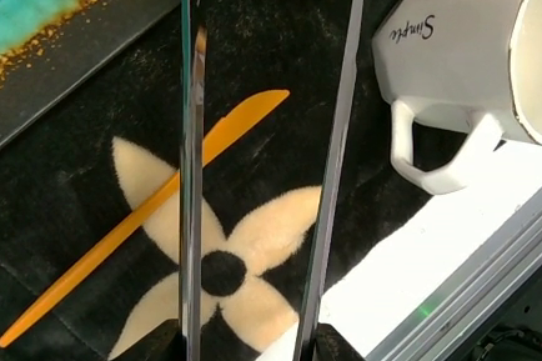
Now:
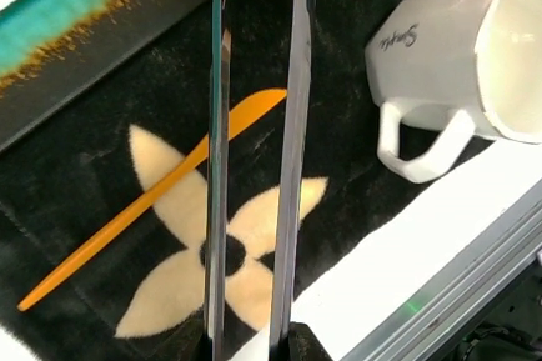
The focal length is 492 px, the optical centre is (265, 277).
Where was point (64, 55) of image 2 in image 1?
[30, 62]
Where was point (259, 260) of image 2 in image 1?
[261, 277]
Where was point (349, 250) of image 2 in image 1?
[357, 261]
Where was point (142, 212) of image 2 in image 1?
[131, 233]
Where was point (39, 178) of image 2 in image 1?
[12, 201]
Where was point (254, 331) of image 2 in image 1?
[257, 353]
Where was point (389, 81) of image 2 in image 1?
[401, 77]
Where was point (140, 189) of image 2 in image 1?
[127, 208]
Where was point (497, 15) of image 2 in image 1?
[530, 3]
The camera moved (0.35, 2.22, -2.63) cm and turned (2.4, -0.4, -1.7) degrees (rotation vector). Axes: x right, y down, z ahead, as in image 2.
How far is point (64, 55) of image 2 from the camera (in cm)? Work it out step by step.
Match in image 1: (30, 62)
Lens distortion: small
Without the rotation = (30, 62) rotated by (-2.4, 0.4, 1.7) degrees = (44, 80)
Parallax in y = 80 - 55 = 25 px
Pixels from centre = 80 - 277 = -197 px
Depth = (focal length * move down - pixels from centre * move ahead) / parallax = (492 * 2.22 - (-197) * (-2.63)) / 25 = (1092.24 - 518.11) / 25 = 574.13 / 25 = 23.0 cm
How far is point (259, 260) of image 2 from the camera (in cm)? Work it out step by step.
Match in image 1: (261, 277)
Lens distortion: small
Without the rotation = (261, 277) rotated by (-2.4, 0.4, 1.7) degrees = (264, 298)
Parallax in y = 298 - 260 = 38 px
Pixels from centre = 298 - 277 = 21 px
Depth = (focal length * move down - pixels from centre * move ahead) / parallax = (492 * 2.22 - 21 * (-2.63)) / 38 = (1092.24 - (-55.23)) / 38 = 1147.47 / 38 = 30.2 cm
